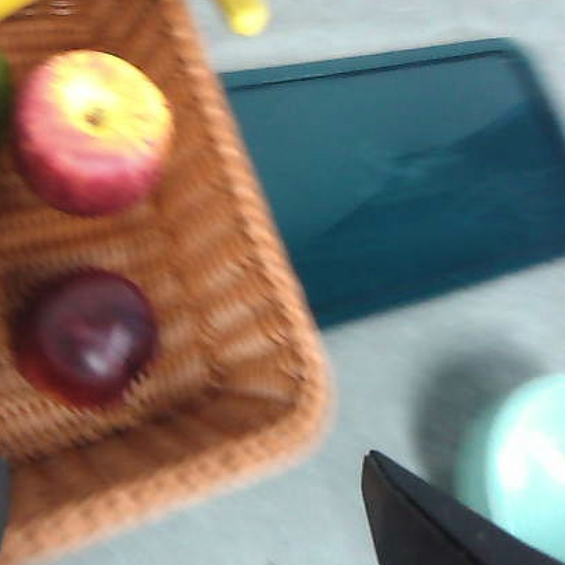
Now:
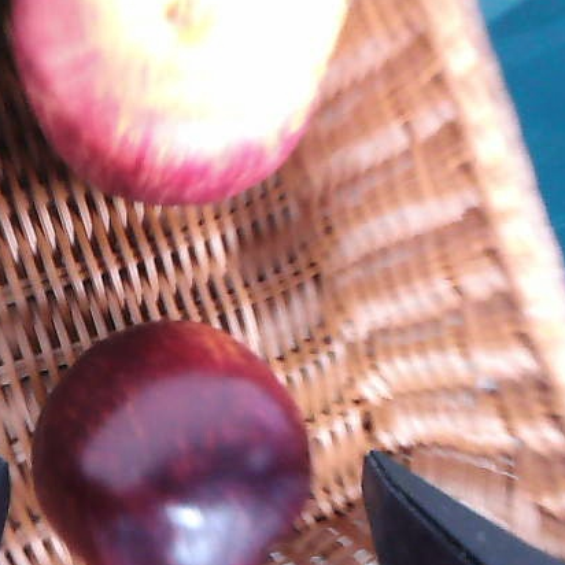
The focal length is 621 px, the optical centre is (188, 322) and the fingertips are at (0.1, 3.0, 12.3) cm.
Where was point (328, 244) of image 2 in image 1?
[176, 250]
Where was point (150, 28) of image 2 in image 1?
[79, 119]
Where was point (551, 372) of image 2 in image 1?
[280, 298]
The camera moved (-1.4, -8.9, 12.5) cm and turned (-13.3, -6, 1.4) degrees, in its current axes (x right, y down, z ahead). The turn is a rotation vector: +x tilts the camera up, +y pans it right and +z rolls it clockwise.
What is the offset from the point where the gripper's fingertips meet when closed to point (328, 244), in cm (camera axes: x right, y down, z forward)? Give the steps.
Same point in image 1: (176, 250)
Lens distortion: small
With the camera's turn undone = (176, 250) rotated by (13.3, 6, -1.4) degrees = (239, 96)
Disparity in y = 96 − 244 = -148 px
Pixels from centre = 96 − 322 = -226 px
Depth = (focal length × move down − pixels from centre × move ahead) ÷ disparity = (621 × (-8.9) − (-226) × 12.5) ÷ (-148) = (-5526.9 − (-2825)) ÷ (-148) = -2701.9 ÷ (-148) = 18.3 cm
Right of the camera = (x − centre x) × depth ÷ focal length = (328 − 188) × 18.3 ÷ 621 = 4.1 cm
Down from the camera = (y − centre y) × depth ÷ focal length = (244 − 322) × 18.3 ÷ 621 = -2.3 cm
From the fingertips = (right, down, depth) − fingertips = (4.1, -2.3, 18.3) − (0.1, 3.0, 12.3) = (4.0, -5.3, 6.0) cm
Between the fingers? no
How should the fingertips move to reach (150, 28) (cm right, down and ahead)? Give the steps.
Same point in image 1: (79, 119)
Lens distortion: small
With the camera's turn undone = (79, 119) rotated by (13.3, 6, -1.4) degrees = (130, -50)
Disparity in y = -50 − 28 = -78 px
Pixels from centre = -50 − 322 = -372 px
Depth = (focal length × move down − pixels from centre × move ahead) ÷ disparity = (621 × (-8.9) − (-372) × 12.5) ÷ (-78) = (-5526.9 − (-4650)) ÷ (-78) = -876.9 ÷ (-78) = 11.2 cm
Right of the camera = (x − centre x) × depth ÷ focal length = (150 − 188) × 11.2 ÷ 621 = -0.7 cm
Down from the camera = (y − centre y) × depth ÷ focal length = (28 − 322) × 11.2 ÷ 621 = -5.3 cm
From the fingertips = (right, down, depth) − fingertips = (-0.7, -5.3, 11.2) − (0.1, 3.0, 12.3) = (-0.8, -8.3, -1.1) cm
Between the fingers? no
